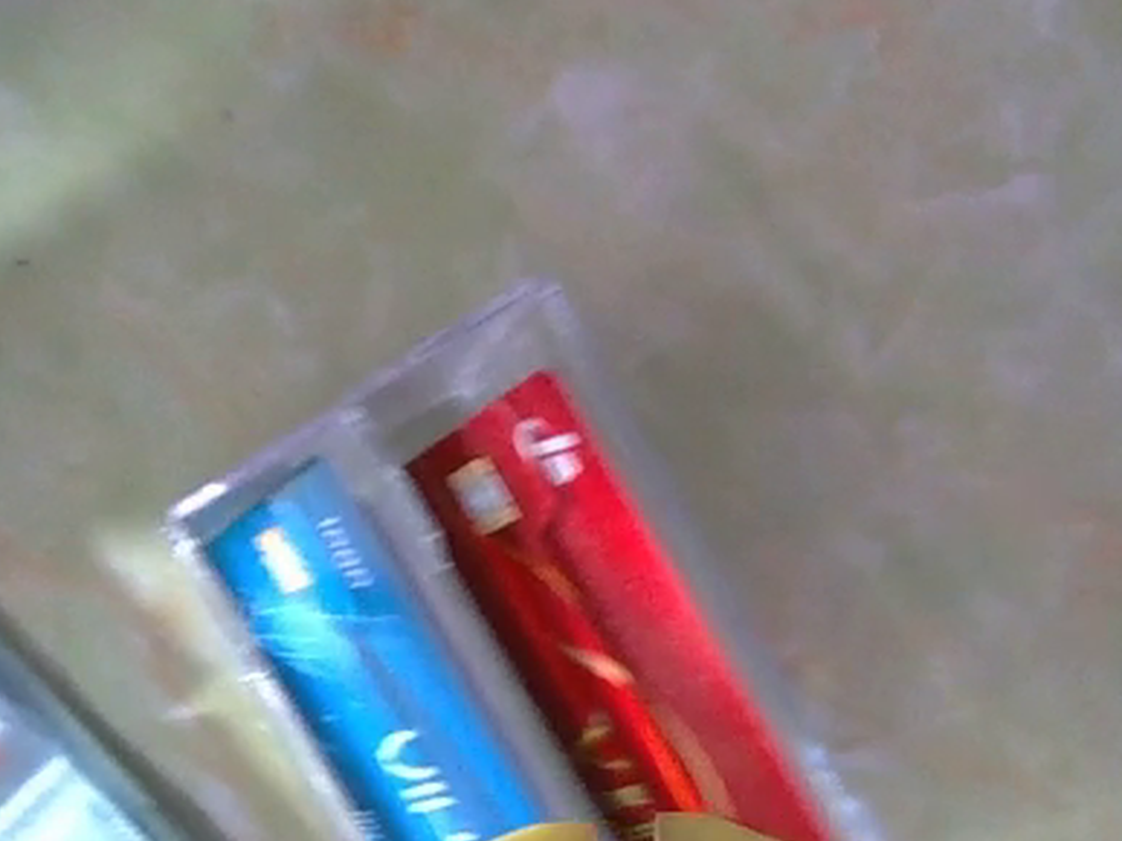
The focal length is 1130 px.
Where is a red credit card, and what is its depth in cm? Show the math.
Location: (618, 659)
Opposite edges: (537, 707), (700, 606)
Span in the image = sqrt((700 - 537)^2 + (707 - 606)^2) = 192 px
Physical span ≈ 2.9 cm
Depth = focal length * physical span / span in the image = 1130 * 2.9 / 192 = 17.1 cm
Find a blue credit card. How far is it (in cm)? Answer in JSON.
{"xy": [343, 630], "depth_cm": 18.0}
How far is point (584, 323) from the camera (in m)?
0.215
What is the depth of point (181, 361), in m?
0.212
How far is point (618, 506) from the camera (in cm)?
15.8
